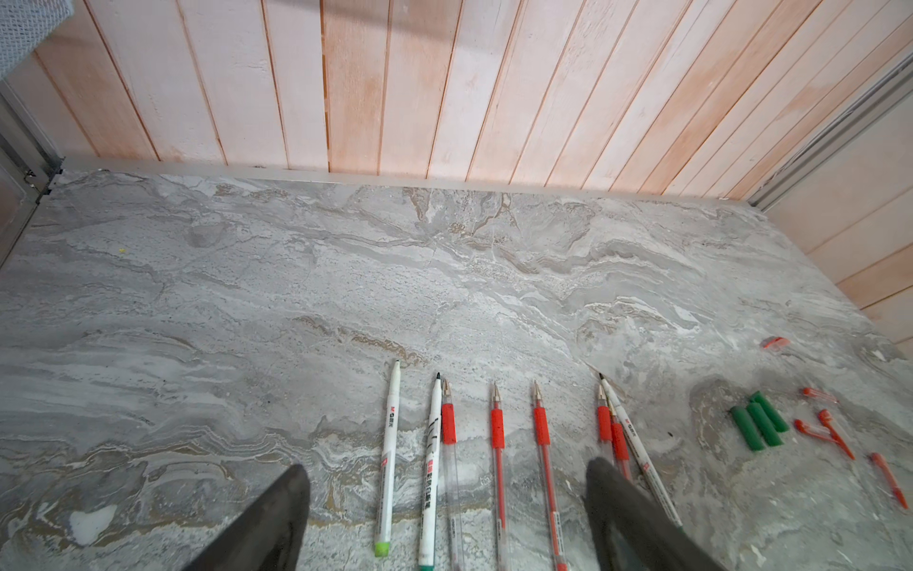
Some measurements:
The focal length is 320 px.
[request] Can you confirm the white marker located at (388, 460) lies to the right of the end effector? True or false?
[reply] false
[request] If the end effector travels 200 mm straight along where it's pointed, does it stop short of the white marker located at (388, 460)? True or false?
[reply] false
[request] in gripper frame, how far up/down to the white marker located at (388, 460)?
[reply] down 125 mm
